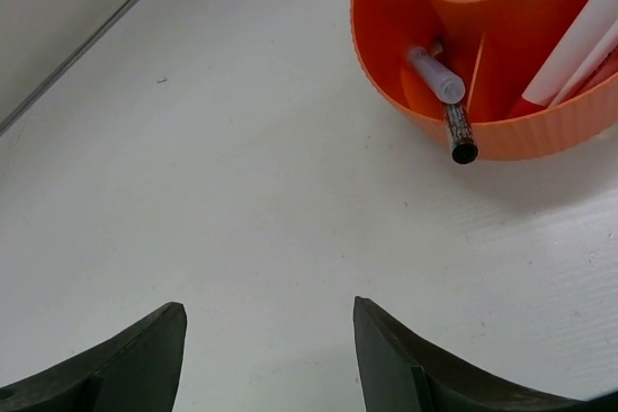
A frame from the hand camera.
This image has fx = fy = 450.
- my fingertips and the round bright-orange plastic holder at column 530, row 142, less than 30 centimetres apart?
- Yes
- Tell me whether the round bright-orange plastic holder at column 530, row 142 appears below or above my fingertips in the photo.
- Above
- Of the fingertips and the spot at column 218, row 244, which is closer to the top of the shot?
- The spot at column 218, row 244
